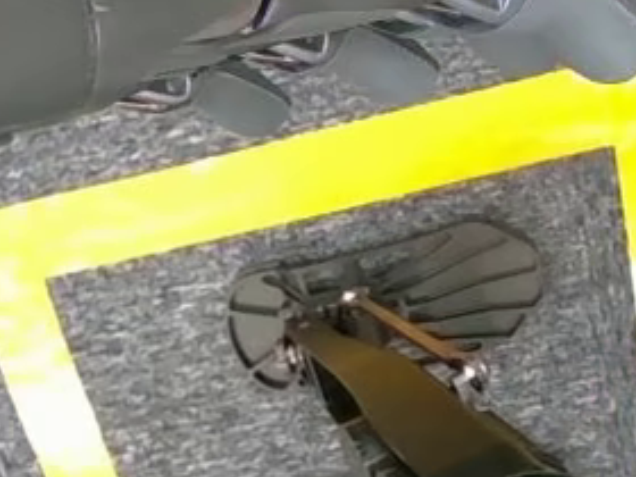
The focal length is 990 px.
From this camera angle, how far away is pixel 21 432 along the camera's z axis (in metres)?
0.831

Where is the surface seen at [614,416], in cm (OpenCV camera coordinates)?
(23.5, 14.1, 75.7)

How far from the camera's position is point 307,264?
0.749 metres

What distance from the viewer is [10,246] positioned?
2.570ft

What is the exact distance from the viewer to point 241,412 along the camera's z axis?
80.2cm

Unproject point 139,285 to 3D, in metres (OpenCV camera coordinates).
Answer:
(-0.137, 0.038, 0.780)

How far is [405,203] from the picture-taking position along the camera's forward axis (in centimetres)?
72.9

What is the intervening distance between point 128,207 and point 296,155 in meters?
0.137

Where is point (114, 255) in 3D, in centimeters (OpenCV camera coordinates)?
(-15.5, 1.4, 77.6)

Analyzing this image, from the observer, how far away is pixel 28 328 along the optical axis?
802mm

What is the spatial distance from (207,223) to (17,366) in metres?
0.206

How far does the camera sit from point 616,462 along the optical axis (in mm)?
768

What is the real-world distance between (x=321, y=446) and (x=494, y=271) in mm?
209

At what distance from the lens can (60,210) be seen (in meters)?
0.771

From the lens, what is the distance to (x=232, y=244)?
29.95 inches
